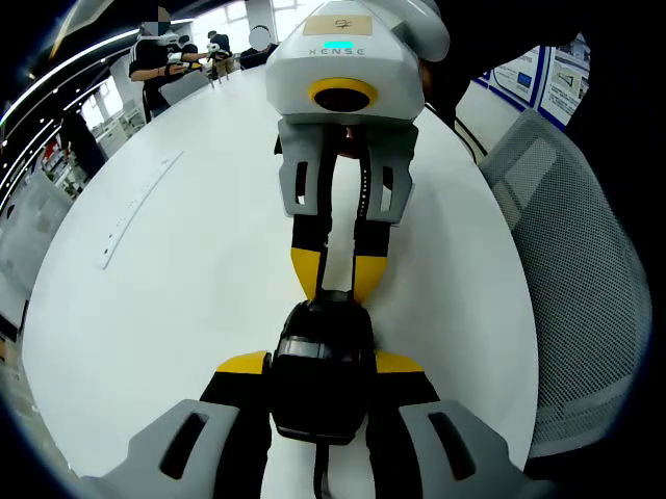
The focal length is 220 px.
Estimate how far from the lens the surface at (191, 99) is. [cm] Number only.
73.1

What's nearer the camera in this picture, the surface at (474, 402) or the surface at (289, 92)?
surface at (289, 92)

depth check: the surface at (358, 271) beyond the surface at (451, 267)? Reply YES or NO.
NO

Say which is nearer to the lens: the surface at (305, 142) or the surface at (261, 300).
surface at (305, 142)

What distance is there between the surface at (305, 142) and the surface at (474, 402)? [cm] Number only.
24.3

